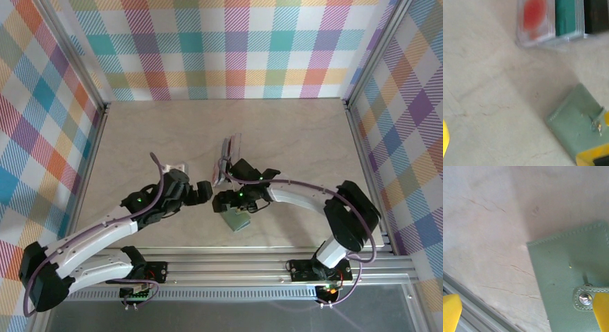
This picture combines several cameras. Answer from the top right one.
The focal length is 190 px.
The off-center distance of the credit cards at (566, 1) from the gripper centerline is 2.7cm right.
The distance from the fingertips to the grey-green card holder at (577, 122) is 16.7cm.
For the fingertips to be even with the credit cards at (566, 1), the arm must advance 16.2cm.
